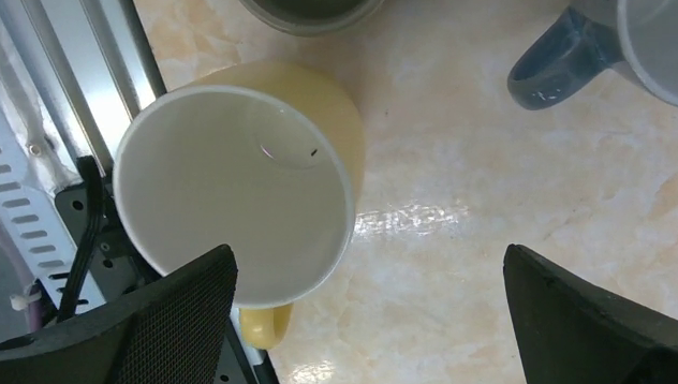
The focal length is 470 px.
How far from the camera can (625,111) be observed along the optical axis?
0.22 m

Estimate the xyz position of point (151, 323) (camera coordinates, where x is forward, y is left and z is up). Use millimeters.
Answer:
(93, 37, -26)

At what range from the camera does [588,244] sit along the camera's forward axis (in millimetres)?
250

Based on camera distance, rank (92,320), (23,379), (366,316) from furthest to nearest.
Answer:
(366,316), (92,320), (23,379)

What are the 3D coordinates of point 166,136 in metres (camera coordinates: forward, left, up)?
(0.164, 0.059, 0.019)

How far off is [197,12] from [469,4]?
0.13m

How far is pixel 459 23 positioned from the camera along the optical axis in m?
0.21

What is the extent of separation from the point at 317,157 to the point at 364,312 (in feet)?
0.35

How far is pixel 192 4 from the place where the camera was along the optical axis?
8.99 inches

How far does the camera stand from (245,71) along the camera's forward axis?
0.546ft

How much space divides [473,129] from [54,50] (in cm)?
21.8

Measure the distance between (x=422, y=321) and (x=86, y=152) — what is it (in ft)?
0.72

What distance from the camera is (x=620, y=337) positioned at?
0.08 m

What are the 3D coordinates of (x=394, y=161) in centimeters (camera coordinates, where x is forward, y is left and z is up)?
(24.7, -3.0, 1.6)

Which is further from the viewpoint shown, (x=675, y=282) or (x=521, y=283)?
(x=675, y=282)

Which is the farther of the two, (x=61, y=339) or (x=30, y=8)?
(x=30, y=8)

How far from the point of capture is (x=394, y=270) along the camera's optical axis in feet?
0.90

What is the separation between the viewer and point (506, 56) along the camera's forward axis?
216 mm

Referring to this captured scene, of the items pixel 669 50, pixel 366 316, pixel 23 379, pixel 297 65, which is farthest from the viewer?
pixel 366 316

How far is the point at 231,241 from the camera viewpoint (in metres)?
0.19

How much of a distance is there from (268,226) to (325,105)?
0.216 ft

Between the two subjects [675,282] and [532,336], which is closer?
[532,336]
